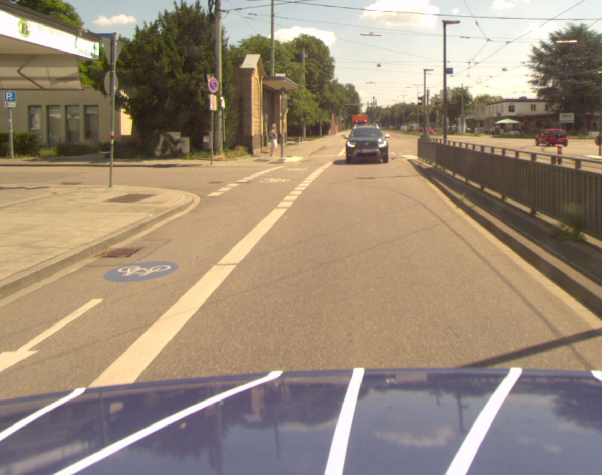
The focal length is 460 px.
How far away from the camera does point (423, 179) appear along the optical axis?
42.9 feet

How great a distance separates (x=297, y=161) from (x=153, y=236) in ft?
49.8

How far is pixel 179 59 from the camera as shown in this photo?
19.2m

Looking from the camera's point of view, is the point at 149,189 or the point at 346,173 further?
the point at 346,173

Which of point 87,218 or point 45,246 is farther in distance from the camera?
point 87,218

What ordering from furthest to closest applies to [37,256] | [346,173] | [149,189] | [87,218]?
1. [346,173]
2. [149,189]
3. [87,218]
4. [37,256]

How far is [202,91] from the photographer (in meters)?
21.9

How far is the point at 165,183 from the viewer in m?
14.0

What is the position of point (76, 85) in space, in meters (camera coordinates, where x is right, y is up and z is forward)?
(-5.27, 3.64, 11.32)

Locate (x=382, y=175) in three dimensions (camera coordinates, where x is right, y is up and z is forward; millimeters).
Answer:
(2627, 1918, 14335)

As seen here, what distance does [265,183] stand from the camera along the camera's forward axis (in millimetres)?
13478

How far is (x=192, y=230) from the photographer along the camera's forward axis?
8.27m

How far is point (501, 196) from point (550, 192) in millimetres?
2072

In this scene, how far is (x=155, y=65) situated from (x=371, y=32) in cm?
2039

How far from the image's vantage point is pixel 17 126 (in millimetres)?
26084

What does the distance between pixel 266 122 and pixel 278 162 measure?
22.0ft

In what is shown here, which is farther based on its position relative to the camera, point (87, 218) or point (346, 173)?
point (346, 173)

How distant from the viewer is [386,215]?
27.5ft

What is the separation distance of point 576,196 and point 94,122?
26.8 meters

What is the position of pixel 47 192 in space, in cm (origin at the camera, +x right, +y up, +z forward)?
(-595, 117, 1202)

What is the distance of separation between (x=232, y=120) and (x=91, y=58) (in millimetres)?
12008

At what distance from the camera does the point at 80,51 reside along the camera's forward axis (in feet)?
34.4

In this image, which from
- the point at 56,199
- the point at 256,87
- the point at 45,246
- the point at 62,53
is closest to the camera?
the point at 45,246
